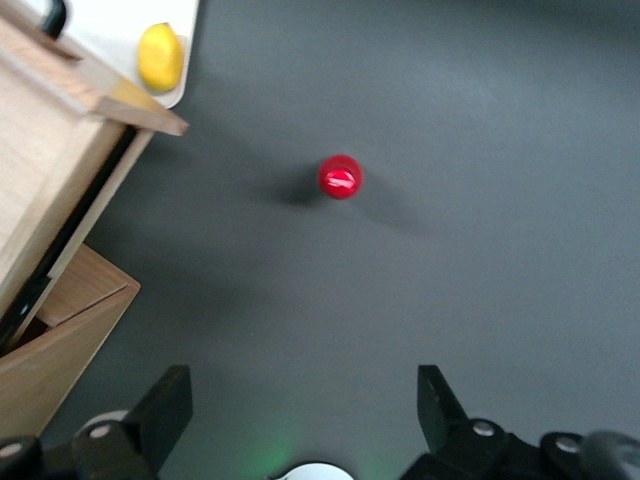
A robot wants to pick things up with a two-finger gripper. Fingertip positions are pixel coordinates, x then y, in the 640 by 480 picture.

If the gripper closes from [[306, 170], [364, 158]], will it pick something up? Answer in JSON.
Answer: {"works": false, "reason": "slips"}

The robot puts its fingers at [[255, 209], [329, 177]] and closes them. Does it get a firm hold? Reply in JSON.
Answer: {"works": false, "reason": "finger_hits_object"}

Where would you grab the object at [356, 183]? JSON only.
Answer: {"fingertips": [[311, 189], [368, 175]]}

